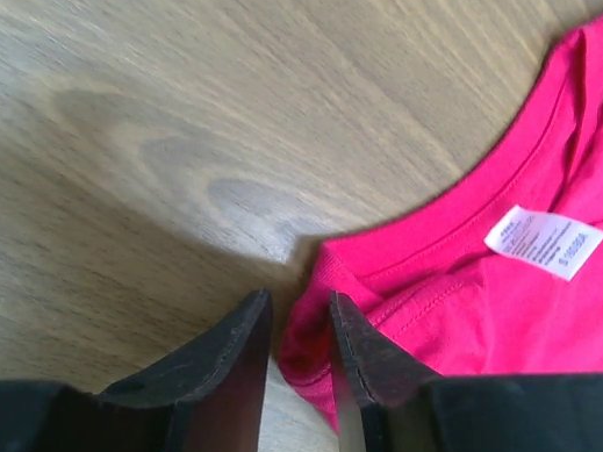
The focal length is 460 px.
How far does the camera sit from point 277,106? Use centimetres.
14.4 centimetres from the camera.
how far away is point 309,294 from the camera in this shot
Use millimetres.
154 millimetres or so.
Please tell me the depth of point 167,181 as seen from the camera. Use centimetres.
Somewhere near 13.1 centimetres.
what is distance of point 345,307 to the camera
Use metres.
0.124 metres, roughly.
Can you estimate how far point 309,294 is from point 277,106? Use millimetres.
Looks like 62 millimetres.
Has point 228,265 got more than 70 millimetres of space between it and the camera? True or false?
true
